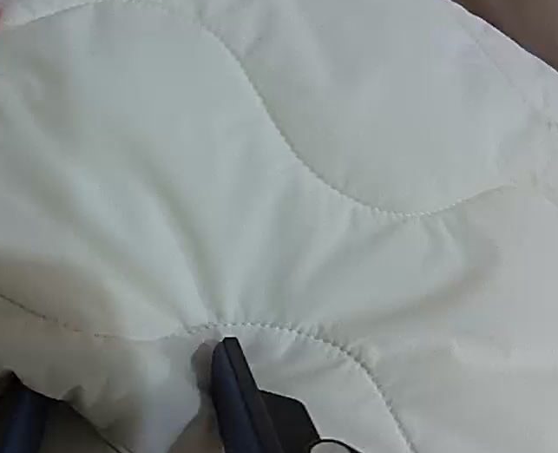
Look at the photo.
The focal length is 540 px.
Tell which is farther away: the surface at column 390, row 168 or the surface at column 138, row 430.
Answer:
The surface at column 390, row 168, by depth.
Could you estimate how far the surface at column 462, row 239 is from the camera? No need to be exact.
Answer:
The depth is 16 centimeters.
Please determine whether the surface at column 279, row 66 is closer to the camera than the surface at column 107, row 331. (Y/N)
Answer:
N.
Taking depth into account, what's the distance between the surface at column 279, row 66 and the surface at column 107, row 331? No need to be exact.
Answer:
I get 9 centimeters.
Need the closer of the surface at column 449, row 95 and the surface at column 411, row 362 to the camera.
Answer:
The surface at column 411, row 362 sits closer.
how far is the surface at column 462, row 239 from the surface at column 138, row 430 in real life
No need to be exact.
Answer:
Around 11 centimeters, point to point.
